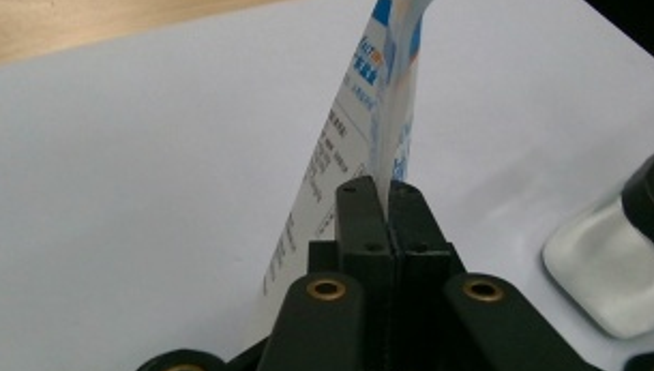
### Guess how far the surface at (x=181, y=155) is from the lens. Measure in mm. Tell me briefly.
The surface at (x=181, y=155) sits 250mm from the camera.

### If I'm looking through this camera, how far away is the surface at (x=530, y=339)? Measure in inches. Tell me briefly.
Looking through the camera, the surface at (x=530, y=339) is about 2.5in away.

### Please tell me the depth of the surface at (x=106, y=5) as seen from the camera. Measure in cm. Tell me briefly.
The camera sees the surface at (x=106, y=5) at a depth of 32.9cm.

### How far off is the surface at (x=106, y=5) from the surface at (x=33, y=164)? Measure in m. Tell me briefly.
Between the surface at (x=33, y=164) and the surface at (x=106, y=5), the distance is 0.157m.

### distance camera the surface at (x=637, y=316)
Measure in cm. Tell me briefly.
Along the camera's viewing axis, the surface at (x=637, y=316) is 24.8cm out.

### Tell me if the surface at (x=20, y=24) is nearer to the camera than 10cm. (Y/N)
N

